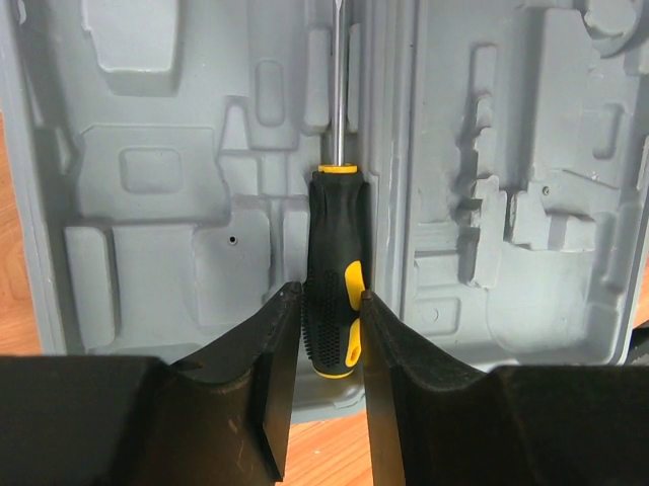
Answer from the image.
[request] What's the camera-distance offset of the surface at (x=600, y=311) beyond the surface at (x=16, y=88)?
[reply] 8.3cm
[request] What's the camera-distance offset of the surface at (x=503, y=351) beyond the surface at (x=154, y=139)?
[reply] 5.9cm
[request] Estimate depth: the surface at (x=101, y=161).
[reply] 13.6cm
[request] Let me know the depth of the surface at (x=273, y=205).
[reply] 14.7cm
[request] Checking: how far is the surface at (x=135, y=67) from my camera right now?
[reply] 13.3cm
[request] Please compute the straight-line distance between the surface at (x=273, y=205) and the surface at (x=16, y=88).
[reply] 8.4cm
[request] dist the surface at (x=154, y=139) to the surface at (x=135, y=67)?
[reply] 2.4cm
